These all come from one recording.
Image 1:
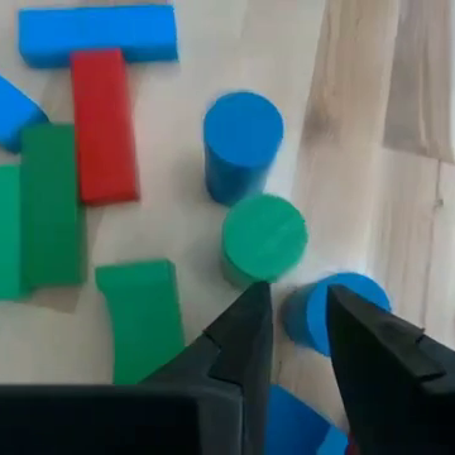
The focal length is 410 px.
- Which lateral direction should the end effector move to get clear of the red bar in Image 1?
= right
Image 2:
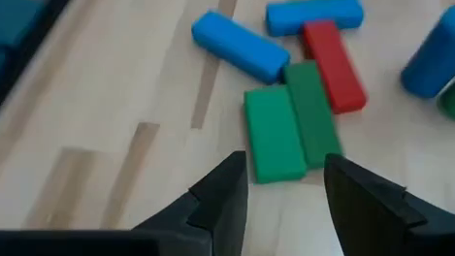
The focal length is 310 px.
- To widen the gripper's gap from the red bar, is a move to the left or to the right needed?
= left
